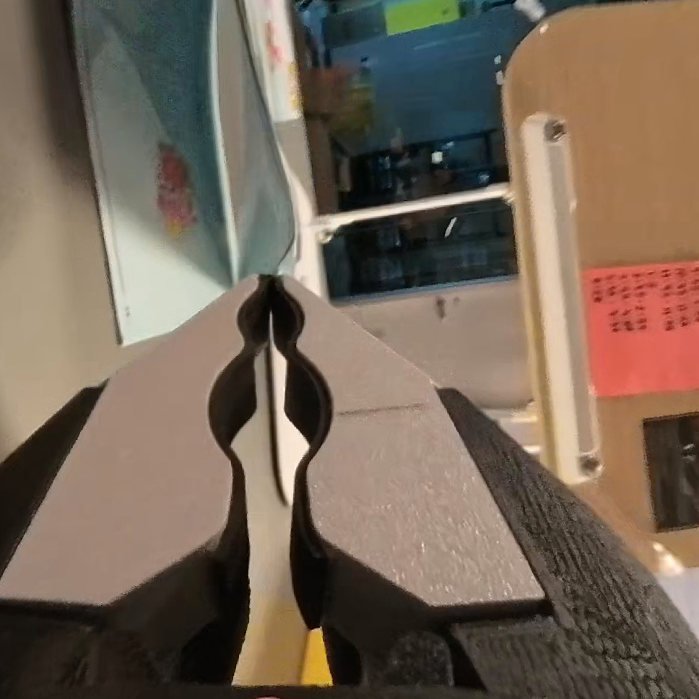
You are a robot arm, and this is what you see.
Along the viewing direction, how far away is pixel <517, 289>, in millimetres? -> 4056 millimetres
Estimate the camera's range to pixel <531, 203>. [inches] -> 13.8 inches
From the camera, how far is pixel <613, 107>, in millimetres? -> 365 millimetres
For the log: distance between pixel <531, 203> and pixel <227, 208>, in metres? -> 0.193 metres
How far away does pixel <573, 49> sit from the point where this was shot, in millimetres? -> 358 millimetres
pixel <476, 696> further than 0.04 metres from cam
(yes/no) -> Yes
